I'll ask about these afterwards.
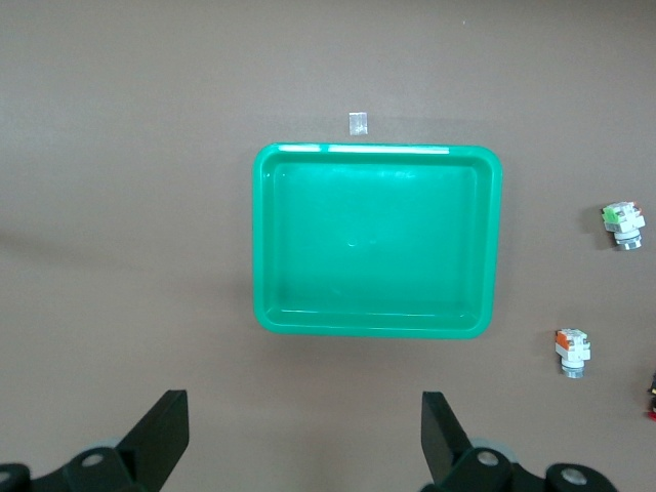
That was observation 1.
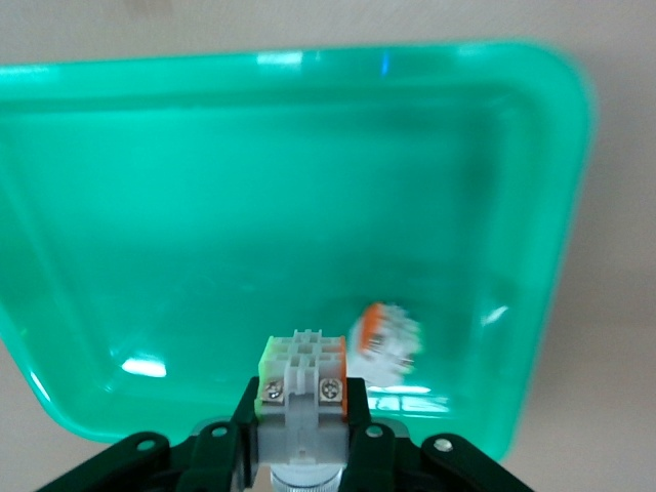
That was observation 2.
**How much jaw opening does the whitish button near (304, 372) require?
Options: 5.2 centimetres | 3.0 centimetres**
3.0 centimetres

